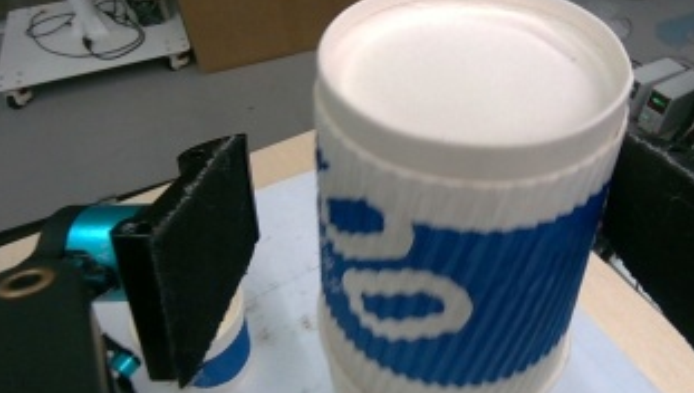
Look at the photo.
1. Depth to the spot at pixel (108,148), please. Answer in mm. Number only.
1660
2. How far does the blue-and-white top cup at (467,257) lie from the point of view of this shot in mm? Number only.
87
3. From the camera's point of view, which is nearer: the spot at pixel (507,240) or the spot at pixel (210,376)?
spot at pixel (507,240)
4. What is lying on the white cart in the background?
A dark cable.
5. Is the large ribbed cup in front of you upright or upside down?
The large ribbed cup is upside down, with its base facing up.
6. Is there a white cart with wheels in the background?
Yes, there is.
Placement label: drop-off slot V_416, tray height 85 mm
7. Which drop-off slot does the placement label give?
V_416
